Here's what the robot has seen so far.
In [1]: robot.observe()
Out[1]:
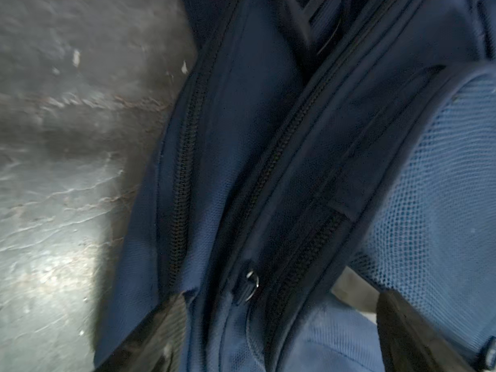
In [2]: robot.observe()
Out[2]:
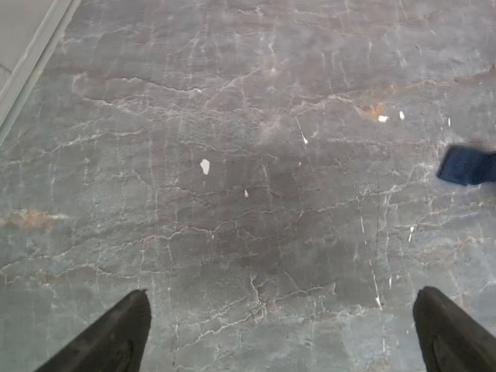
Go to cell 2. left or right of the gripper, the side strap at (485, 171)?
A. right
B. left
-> A
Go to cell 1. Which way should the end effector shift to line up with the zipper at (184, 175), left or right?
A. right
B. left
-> B
